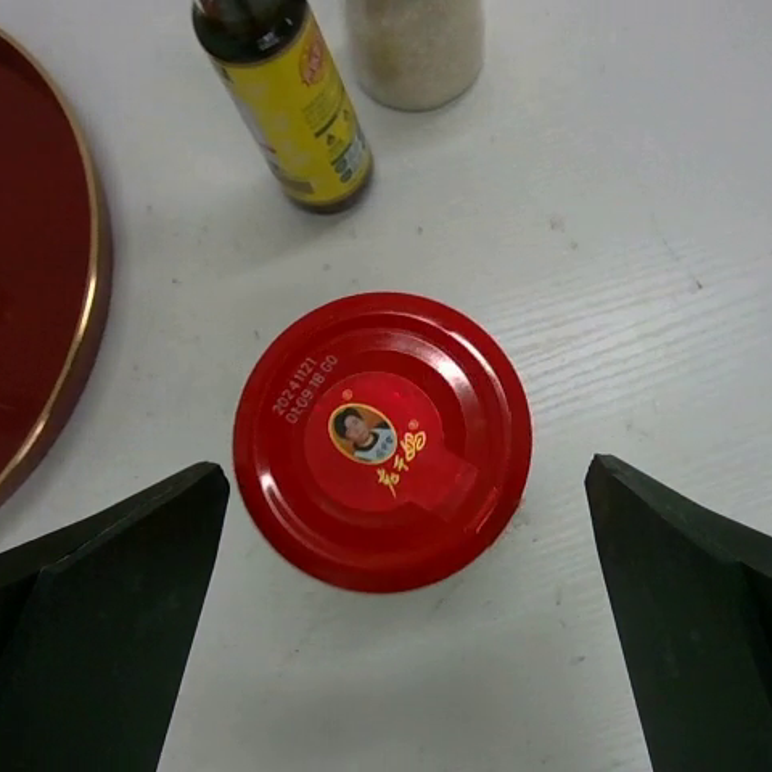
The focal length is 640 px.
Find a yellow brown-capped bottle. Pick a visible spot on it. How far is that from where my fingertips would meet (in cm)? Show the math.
Where the fingertips would meet: at (404, 473), depth ≈ 14.9 cm
Yellow brown-capped bottle: at (295, 103), depth ≈ 21.5 cm
Forward = object depth − fingertip depth = 21.5 − 14.9 = 6.6 cm
Right of the fingertips ≈ -4.0 cm
Down from the fingertips ≈ -11.8 cm
Straight-line distance = √(forward² + right² + down²) = √(6.6² + (-4.0)² + (-11.8)²) = 14.1 cm
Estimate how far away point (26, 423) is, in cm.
28.2
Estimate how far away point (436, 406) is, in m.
0.14
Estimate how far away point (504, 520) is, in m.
0.13
